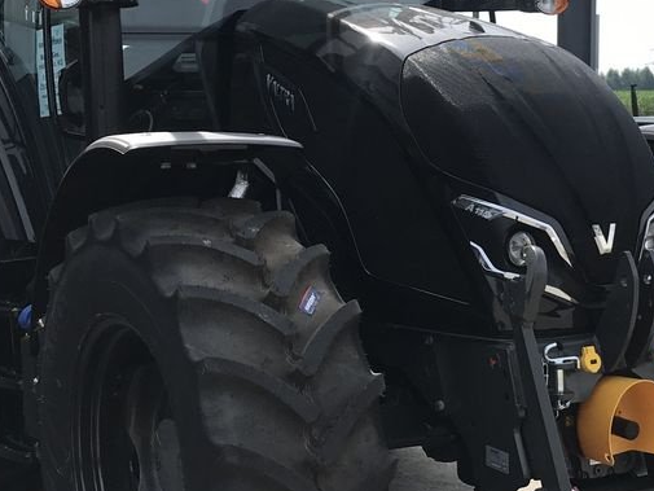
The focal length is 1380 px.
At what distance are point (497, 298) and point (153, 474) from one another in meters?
1.12

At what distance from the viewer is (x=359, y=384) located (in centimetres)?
309

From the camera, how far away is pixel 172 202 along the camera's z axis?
3.55m

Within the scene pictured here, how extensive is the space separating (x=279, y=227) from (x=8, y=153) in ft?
6.01

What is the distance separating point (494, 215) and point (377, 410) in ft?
1.92

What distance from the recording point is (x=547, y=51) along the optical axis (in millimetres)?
3781

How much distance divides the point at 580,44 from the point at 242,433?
1770 cm

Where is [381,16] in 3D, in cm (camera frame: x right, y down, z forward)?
(15, -65, 390)

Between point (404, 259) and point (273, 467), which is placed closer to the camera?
point (273, 467)

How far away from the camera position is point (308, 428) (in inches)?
119

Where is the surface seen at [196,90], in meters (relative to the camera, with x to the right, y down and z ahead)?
(-0.40, -0.48, 4.22)

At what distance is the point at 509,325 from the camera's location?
3.35 m

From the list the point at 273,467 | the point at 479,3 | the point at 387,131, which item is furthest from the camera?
the point at 479,3

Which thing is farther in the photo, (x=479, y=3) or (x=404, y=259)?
(x=479, y=3)

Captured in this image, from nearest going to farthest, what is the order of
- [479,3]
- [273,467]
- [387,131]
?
[273,467], [387,131], [479,3]

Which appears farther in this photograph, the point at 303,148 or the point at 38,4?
the point at 38,4

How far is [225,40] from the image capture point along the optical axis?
418 centimetres

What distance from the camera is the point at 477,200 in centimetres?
344

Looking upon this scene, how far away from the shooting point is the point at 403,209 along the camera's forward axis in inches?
141

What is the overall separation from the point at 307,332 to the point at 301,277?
16cm

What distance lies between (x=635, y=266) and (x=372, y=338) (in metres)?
0.78

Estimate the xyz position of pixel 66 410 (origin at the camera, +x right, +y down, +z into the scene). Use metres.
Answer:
(-0.71, 0.45, 3.78)

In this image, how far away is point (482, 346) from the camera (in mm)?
3423
